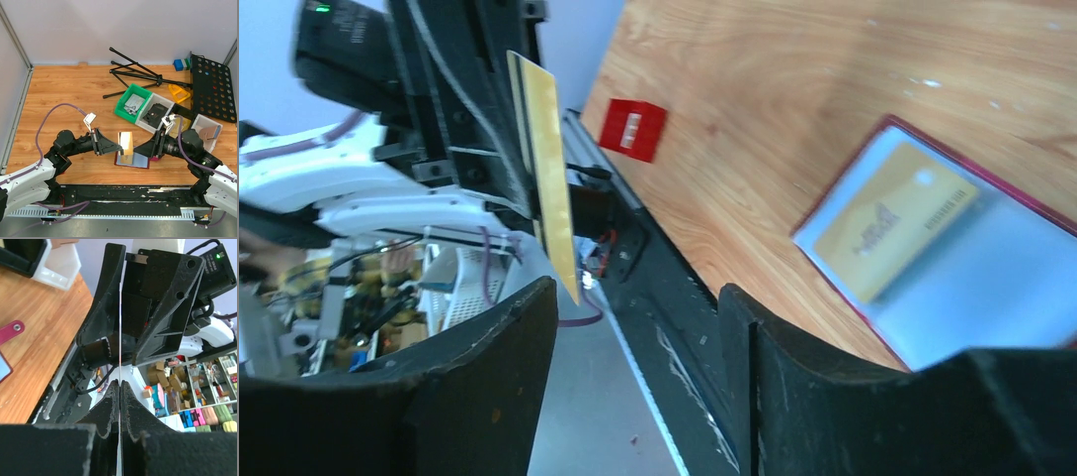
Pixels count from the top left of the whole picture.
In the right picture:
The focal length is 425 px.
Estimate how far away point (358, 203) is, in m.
0.45
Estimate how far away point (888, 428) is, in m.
0.04
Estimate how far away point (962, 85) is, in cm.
23.6
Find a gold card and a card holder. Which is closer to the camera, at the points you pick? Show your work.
Gold card: at (545, 179), depth: about 15.7 cm
Card holder: at (1000, 277), depth: about 20.5 cm
Comparison: 15.7 < 20.5
Answer: gold card
